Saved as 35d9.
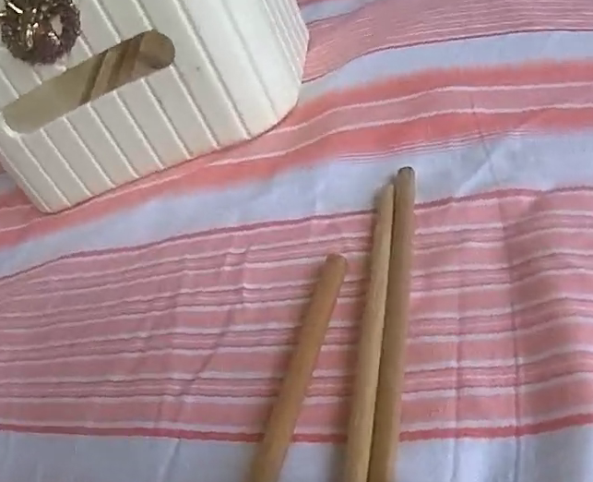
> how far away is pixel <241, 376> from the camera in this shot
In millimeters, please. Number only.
160
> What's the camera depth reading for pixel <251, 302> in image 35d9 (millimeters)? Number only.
180
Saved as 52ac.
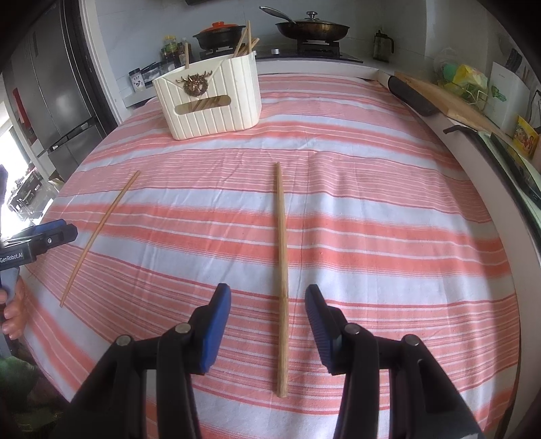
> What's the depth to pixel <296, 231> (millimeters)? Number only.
185
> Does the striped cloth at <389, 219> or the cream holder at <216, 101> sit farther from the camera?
cream holder
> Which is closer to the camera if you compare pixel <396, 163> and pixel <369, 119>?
pixel <396, 163>
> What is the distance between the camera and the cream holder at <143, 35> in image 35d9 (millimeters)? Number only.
220
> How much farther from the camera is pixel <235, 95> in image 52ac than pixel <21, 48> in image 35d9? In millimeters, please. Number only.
36
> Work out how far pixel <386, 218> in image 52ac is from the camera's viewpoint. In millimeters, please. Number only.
181
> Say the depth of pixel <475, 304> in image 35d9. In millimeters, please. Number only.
149
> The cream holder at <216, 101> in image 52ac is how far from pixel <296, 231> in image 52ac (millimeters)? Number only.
239
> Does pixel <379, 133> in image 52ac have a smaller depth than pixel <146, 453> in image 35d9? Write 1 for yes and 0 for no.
0
